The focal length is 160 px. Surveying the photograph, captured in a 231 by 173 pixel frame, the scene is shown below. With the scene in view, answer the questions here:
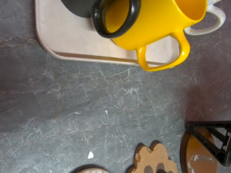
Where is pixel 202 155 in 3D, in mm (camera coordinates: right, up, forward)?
(161, -125, 352)

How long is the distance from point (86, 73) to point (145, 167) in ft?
0.54

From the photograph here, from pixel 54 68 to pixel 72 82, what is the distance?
0.03 meters

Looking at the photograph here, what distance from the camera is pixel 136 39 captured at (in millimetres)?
223

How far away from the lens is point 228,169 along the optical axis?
1.444 ft

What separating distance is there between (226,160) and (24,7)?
1.147 feet

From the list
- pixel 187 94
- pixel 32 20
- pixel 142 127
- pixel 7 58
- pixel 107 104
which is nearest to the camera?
pixel 7 58

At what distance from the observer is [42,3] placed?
0.595ft

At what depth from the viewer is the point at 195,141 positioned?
343 mm

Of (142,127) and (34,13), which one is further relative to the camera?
(142,127)

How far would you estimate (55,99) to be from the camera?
0.18m

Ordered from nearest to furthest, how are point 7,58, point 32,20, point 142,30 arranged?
1. point 7,58
2. point 32,20
3. point 142,30

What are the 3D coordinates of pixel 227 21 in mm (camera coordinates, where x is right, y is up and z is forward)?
(305, 174, 546)

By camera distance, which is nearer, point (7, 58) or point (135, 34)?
point (7, 58)

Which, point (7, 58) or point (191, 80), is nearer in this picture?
point (7, 58)

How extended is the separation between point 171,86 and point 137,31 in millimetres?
161

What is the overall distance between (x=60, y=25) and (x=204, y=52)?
36.4 cm

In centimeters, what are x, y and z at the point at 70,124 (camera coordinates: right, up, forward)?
(-5.7, -4.5, 19.1)

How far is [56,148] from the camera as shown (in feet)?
0.57

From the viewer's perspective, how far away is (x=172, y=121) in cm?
32.5

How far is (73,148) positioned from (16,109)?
0.08 metres

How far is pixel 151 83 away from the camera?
301 millimetres

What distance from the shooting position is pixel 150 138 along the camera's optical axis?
0.28 m
